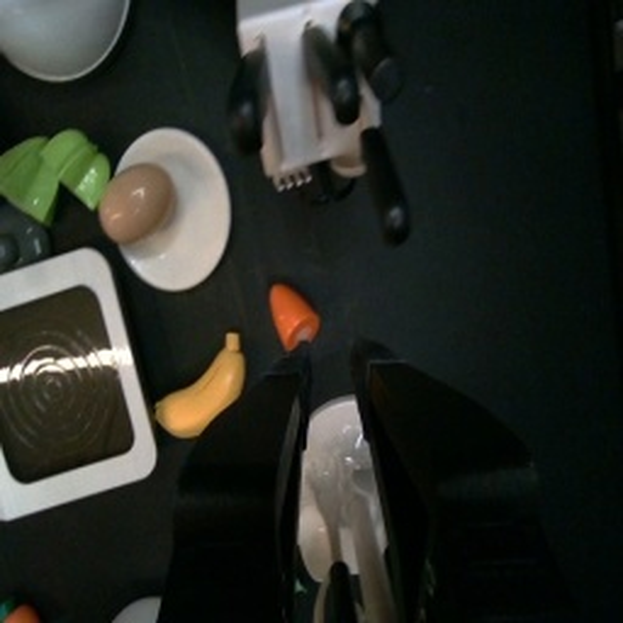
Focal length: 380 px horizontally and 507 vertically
<question>Camera-to-spot at (88, 64) range? (Unit: cm) No need to be exact. Just the number.</question>
<answer>30</answer>
<question>What's the depth to the yellow banana at pixel (203, 390)? (Unit: cm) No need to be exact. Just the number.</question>
<answer>32</answer>
<question>how far apart the yellow banana at pixel (203, 390) and the black worktop at pixel (512, 220)
(Unit: cm) No need to be exact. Just the number.</question>
<answer>30</answer>
<question>Are the camera and the black worktop at pixel (512, 220) separated by more than 50 cm?</question>
<answer>no</answer>
